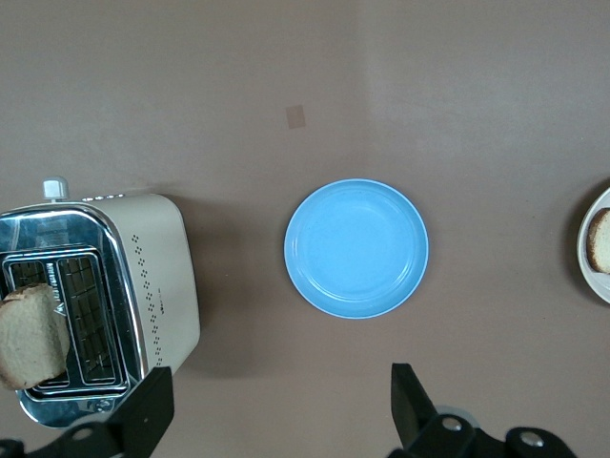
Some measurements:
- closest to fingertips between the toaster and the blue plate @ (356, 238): the toaster
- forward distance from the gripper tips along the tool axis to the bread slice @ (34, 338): 20.8 cm
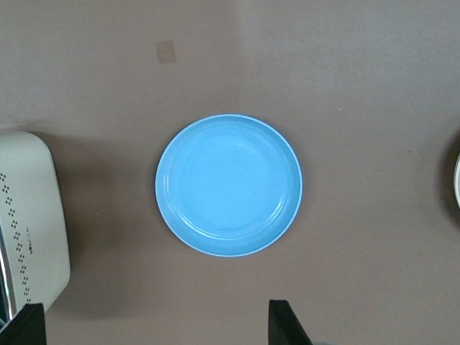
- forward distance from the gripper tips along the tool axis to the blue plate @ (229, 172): 36.5 cm
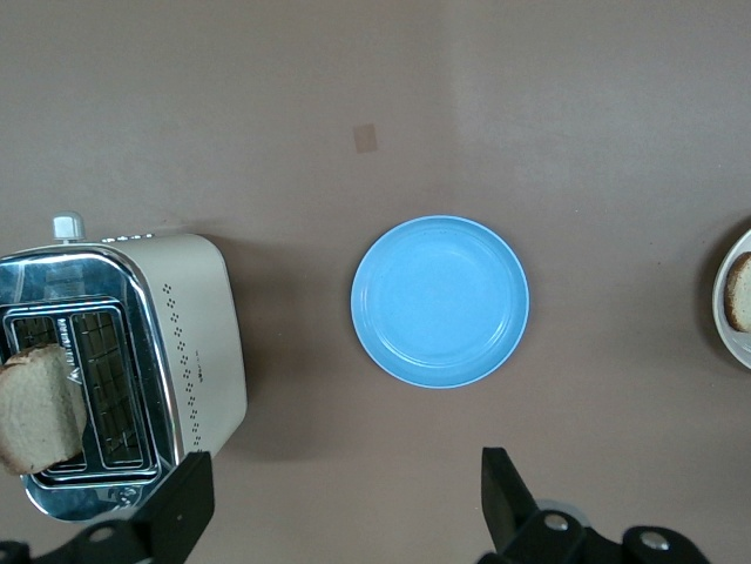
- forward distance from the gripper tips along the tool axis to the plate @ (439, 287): 36.3 cm
